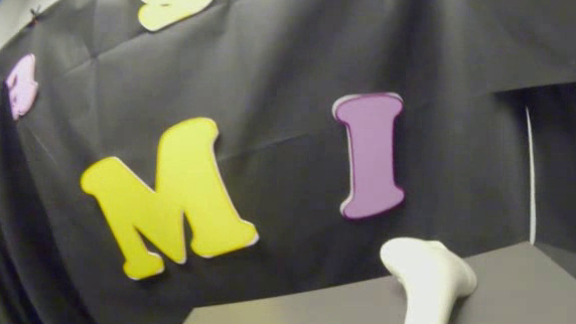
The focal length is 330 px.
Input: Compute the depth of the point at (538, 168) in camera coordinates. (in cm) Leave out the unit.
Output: 53.2
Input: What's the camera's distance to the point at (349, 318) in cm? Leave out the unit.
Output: 33.4
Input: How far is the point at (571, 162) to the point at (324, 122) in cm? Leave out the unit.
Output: 49.8
